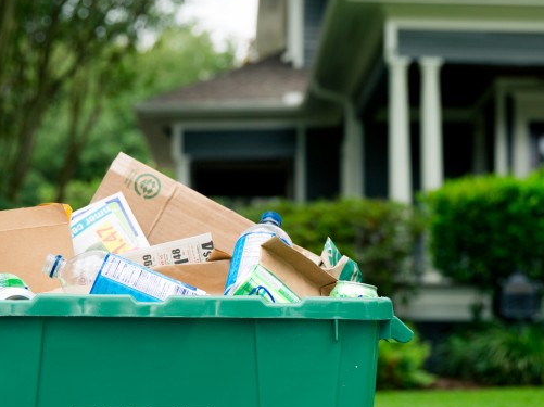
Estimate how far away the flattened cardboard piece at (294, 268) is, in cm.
270.9
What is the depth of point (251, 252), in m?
2.645
